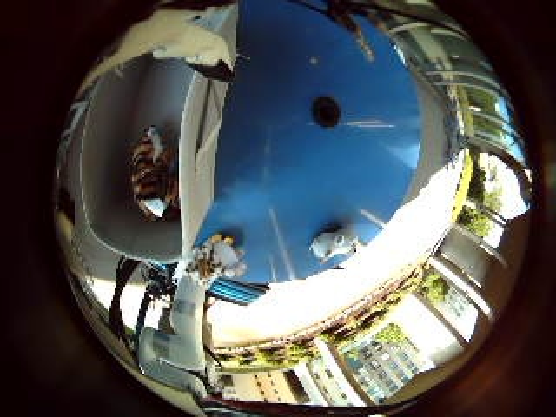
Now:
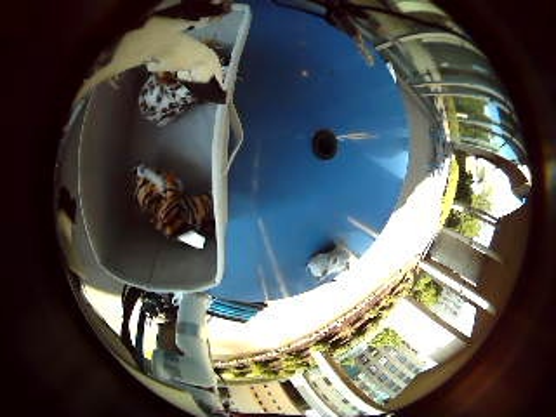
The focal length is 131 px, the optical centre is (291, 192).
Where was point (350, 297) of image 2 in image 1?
[357, 288]
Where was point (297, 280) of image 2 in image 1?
[299, 261]
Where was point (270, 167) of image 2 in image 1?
[268, 135]
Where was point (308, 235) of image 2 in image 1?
[311, 211]
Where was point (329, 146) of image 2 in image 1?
[331, 114]
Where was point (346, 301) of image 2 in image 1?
[354, 290]
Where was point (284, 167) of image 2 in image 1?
[283, 136]
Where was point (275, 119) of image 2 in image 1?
[273, 87]
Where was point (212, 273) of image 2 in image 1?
moved
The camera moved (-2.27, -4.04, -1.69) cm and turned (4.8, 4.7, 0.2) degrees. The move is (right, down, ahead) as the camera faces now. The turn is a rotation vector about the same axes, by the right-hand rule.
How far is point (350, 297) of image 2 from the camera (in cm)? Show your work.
Same point in image 1: (357, 288)
Lens distortion: too large to triangulate
Depth ≈ 259.2 cm
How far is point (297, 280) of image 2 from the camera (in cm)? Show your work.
Same point in image 1: (299, 261)
Lens distortion: too large to triangulate
Depth ≈ 40.2 cm
